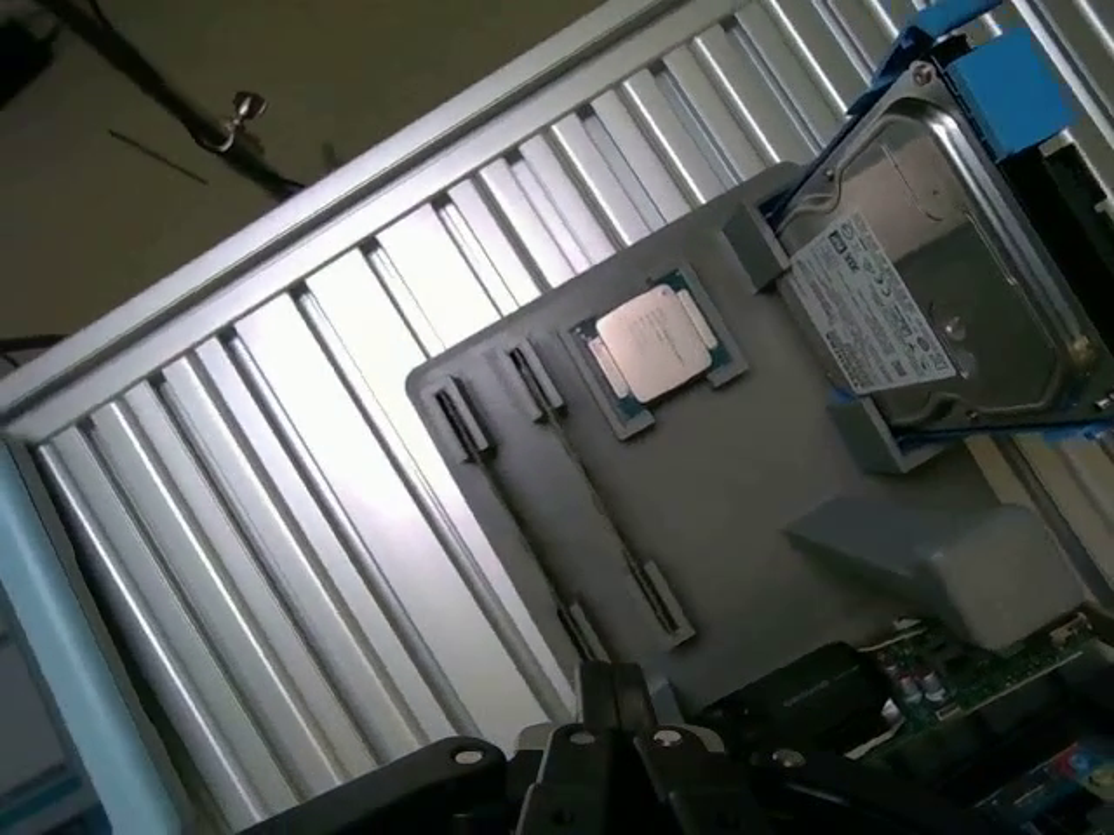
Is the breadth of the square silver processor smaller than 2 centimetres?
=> No.
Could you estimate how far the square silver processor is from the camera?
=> Approximately 29.6 centimetres.
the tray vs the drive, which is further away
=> The tray.
